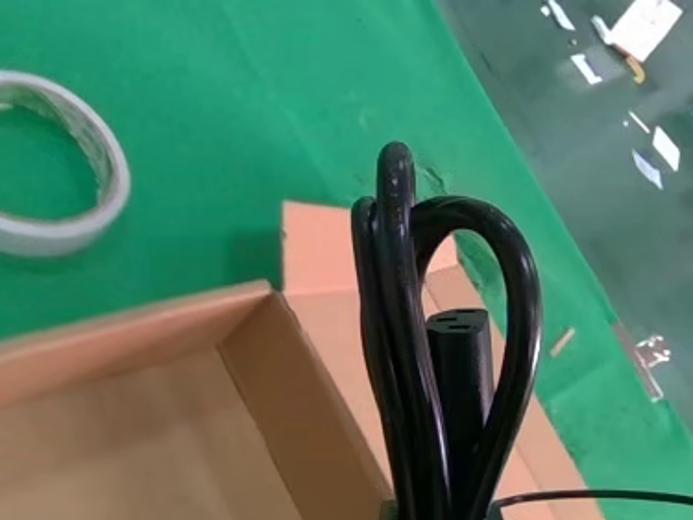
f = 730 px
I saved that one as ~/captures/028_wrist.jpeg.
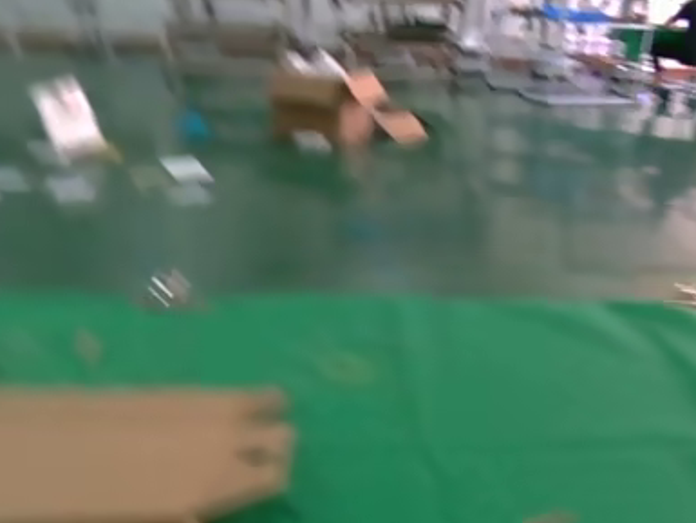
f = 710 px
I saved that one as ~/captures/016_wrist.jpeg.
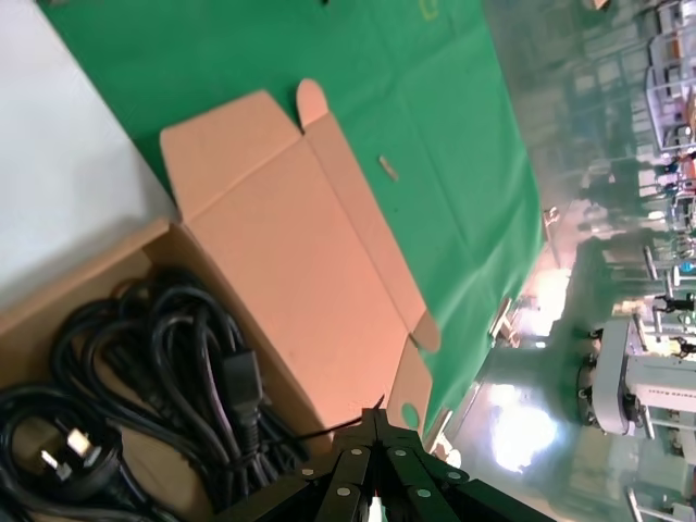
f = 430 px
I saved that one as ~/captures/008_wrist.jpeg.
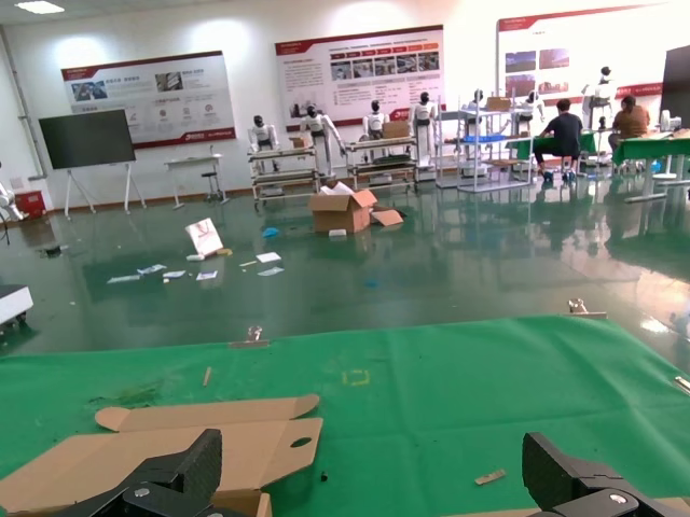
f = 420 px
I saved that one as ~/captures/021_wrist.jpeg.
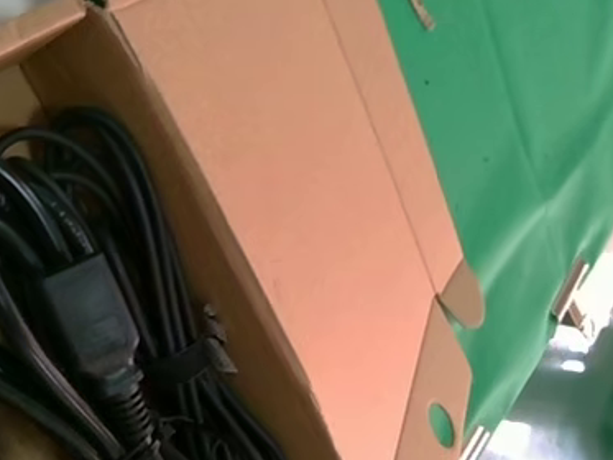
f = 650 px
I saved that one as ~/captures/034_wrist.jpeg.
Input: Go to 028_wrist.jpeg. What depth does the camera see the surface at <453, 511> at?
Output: 13.0 cm
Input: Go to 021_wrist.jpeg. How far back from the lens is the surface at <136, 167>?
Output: 637.6 cm
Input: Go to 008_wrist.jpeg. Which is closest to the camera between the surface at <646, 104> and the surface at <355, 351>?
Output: The surface at <355, 351>
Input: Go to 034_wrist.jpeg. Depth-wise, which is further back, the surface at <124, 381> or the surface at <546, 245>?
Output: The surface at <546, 245>
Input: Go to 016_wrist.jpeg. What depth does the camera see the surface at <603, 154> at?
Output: 459.8 cm
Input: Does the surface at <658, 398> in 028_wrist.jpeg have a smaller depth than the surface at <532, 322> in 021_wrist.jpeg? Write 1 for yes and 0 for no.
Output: 1
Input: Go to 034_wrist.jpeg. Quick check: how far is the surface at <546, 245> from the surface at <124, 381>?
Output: 44.8 cm
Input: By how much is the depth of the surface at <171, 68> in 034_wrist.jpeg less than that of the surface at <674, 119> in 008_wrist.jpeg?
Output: 501.3 cm
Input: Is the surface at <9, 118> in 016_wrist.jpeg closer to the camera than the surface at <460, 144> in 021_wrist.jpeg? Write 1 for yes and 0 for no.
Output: 1
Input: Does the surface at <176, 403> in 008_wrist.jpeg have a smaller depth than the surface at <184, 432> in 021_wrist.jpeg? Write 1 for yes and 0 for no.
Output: 1
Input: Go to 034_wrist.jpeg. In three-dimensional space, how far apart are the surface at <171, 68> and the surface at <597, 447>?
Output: 311.8 cm
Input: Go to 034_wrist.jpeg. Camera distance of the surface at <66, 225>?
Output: 18.9 cm
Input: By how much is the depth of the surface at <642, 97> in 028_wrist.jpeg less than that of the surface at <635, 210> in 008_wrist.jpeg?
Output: 95.0 cm
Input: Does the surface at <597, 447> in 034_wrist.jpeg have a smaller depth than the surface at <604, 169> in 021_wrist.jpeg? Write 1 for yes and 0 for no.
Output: 1
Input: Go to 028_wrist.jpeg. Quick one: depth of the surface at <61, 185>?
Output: 34.5 cm
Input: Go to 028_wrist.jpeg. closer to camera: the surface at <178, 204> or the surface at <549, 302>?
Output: The surface at <178, 204>
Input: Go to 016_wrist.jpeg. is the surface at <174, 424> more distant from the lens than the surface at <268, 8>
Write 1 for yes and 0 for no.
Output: 0
